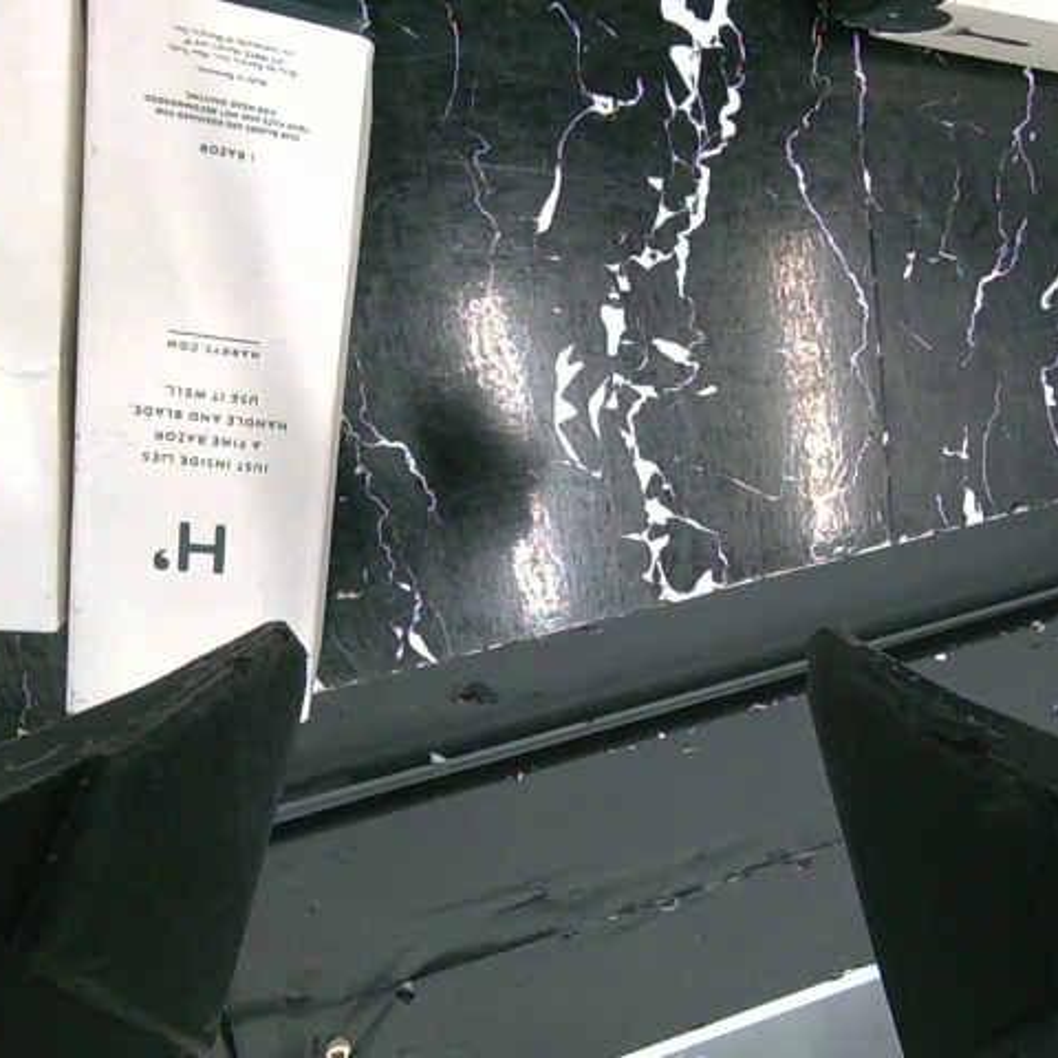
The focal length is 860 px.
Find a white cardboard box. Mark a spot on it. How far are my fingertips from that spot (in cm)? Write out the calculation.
Where the fingertips would meet: at (560, 648), depth ≈ 14.9 cm
White cardboard box: at (228, 109), depth ≈ 18.4 cm
Forward = object depth - fingertip depth = 18.4 - 14.9 = 3.5 cm
Right of the fingertips ≈ -7.2 cm
Down from the fingertips ≈ -11.2 cm
Total distance = √(forward² + right² + down²) = √(3.5² + (-7.2)² + (-11.2)²) = 13.8 cm
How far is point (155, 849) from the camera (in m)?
0.094
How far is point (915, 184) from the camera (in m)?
0.264
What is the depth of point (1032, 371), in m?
0.290
